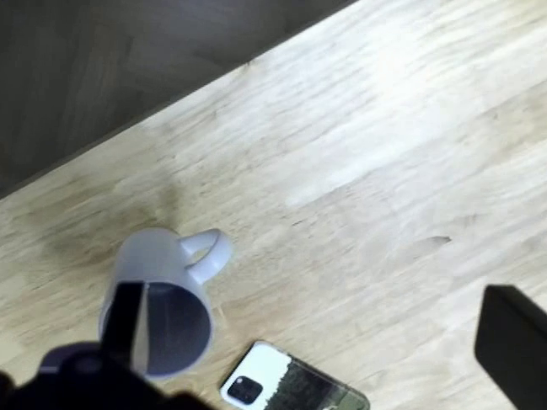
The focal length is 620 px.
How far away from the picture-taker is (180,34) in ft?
3.842

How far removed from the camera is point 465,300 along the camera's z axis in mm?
635

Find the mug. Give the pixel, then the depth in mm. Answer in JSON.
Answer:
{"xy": [155, 257], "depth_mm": 468}

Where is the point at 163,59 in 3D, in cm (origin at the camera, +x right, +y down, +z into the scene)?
(-21.2, -28.0, 118.0)

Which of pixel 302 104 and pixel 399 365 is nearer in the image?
pixel 302 104

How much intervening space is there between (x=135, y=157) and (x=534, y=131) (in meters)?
0.357

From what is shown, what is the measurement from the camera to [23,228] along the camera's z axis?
0.528m

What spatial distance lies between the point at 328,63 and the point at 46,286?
320mm

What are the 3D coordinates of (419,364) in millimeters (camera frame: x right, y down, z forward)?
(148, 165, 651)

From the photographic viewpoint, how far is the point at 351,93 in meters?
0.545

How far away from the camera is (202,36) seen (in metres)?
1.181

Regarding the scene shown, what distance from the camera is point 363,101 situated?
549mm

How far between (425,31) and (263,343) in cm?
31.8

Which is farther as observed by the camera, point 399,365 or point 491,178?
point 399,365

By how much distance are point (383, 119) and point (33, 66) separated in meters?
0.818

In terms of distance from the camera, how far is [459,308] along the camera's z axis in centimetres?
63.7

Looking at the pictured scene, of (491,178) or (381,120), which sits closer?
(381,120)

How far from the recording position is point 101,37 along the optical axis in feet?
3.752
